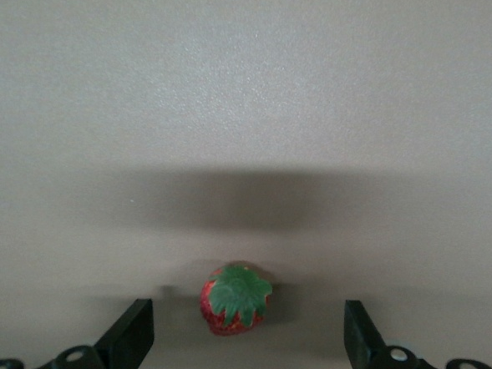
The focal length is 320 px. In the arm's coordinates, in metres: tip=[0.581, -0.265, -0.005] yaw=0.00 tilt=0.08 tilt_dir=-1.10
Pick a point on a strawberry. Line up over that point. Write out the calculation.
Strawberry: at (235, 294)
Where the gripper would land: (249, 307)
Gap right in the image ≈ -0.006 m
Gap up in the image ≈ 0.014 m
Image right, in the arm's axes = (cos(yaw), sin(yaw)) = (cos(0.00), sin(0.00)) = (1.000, 0.000)
Image up, in the arm's axes = (-sin(yaw), cos(yaw)) = (0.000, 1.000)
Move = gap right × image right + gap up × image up = -0.006 × (1.000, 0.000) + 0.014 × (0.000, 1.000) = (-0.006, 0.014) m
New position = tip + move = (0.581, -0.265) + (-0.006, 0.014) = (0.575, -0.251) m
Length of the move = √((-0.006)² + 0.014²) = 0.015 m
Lined up before the move (within 0.02 m)? 0.015 < 0.02, so yes
